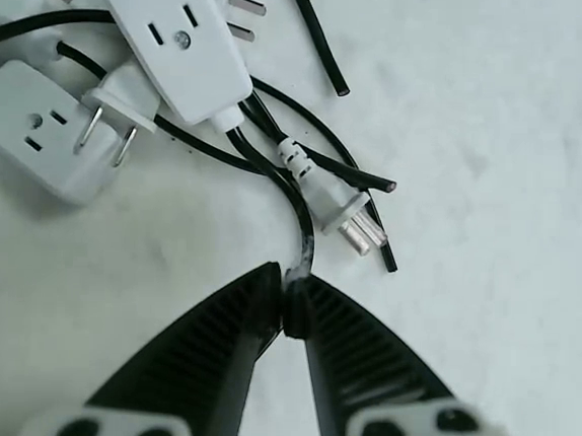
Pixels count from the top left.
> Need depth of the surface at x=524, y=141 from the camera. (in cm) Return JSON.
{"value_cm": 19.8}
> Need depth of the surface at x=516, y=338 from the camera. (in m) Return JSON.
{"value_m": 0.187}
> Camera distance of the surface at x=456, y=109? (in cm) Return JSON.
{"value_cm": 19.6}
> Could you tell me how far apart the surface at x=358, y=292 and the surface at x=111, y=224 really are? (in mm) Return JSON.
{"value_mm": 99}
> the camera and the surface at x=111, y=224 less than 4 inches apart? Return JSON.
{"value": false}
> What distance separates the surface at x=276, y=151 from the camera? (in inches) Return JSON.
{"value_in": 7.3}
